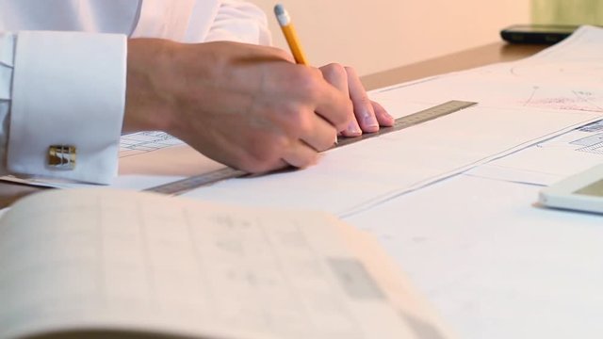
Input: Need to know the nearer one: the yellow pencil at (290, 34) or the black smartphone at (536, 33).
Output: yellow pencil
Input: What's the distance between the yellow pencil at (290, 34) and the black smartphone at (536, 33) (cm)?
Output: 77.4
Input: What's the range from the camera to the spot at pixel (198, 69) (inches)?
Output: 37.6
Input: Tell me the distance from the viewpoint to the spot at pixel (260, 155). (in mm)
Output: 957
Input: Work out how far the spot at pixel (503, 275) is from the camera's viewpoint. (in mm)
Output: 770
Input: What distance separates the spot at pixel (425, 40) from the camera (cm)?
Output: 212.1
